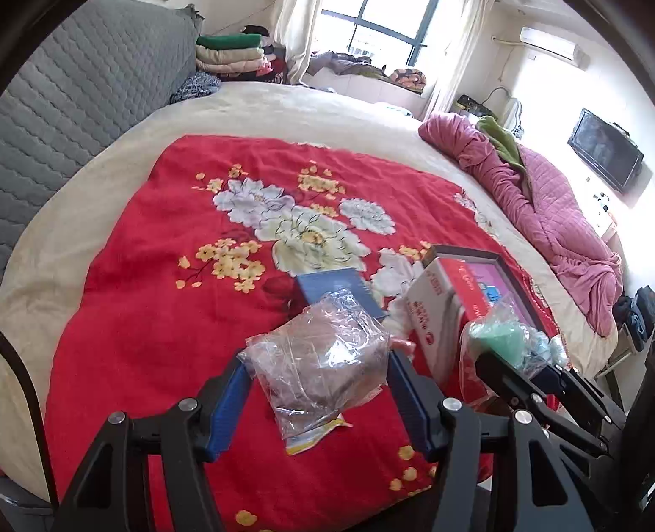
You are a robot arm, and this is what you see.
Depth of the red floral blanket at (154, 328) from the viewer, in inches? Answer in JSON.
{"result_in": 8.9}

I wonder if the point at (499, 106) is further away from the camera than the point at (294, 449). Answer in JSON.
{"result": true}

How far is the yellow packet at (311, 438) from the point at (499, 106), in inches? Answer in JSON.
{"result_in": 158.7}

